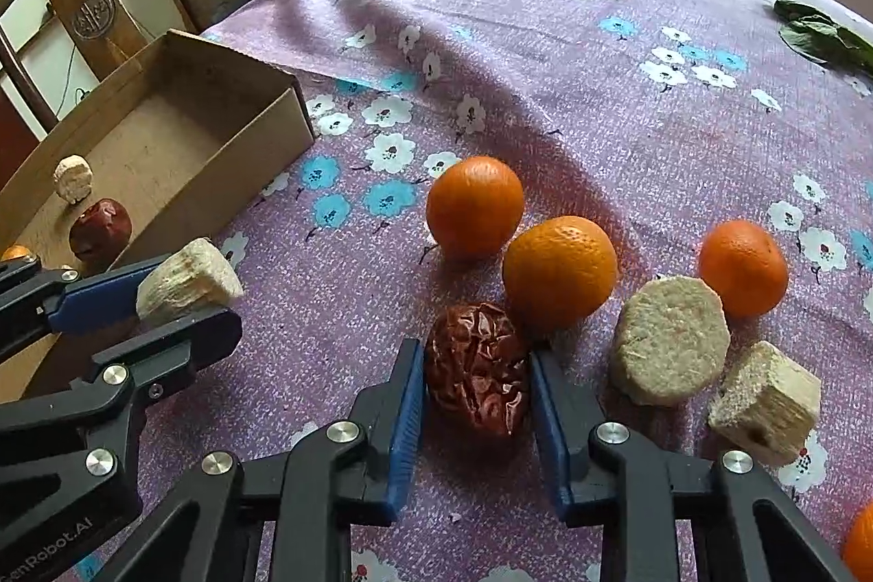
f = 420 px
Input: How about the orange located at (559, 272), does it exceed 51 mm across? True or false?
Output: False
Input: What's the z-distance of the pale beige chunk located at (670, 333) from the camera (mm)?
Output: 100 mm
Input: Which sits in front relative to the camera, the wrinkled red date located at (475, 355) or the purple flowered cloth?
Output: The wrinkled red date
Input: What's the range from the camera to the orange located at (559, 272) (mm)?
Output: 111 mm
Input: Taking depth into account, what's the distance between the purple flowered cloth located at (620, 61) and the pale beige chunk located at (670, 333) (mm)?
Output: 177 mm
